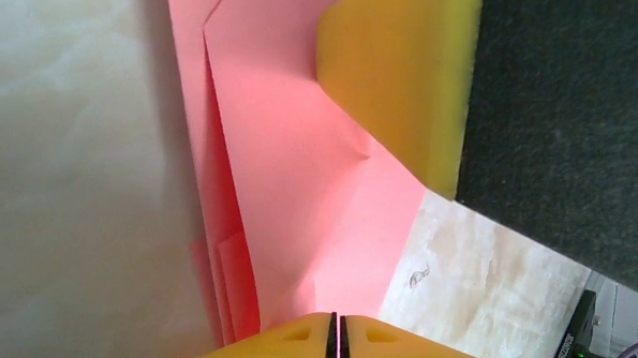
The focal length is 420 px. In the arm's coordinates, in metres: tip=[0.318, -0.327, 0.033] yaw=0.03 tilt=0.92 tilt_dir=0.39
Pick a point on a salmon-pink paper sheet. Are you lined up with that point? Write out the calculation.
Salmon-pink paper sheet: pixel (311, 206)
Going straight down, the gripper lands at: (291, 313)
Gap right in the picture: about 0.006 m
Gap up in the picture: about 0.027 m
Picture right, in the arm's axes = (cos(yaw), sin(yaw)) = (cos(0.03), sin(0.03)) = (1.000, 0.030)
Picture up, in the arm's axes = (-sin(yaw), cos(yaw)) = (-0.030, 1.000)
Move = gap right * picture right + gap up * picture up = 0.006 * (1.000, 0.030) + 0.027 * (-0.030, 1.000) = (0.005, 0.027) m
New position = tip + move = (0.318, -0.327) + (0.005, 0.027) = (0.323, -0.300) m
Distance to move = sqrt(0.005^2 + 0.027^2) = 0.027 m
Lined up (within 0.02 m)? 0.027 >= 0.02, so no
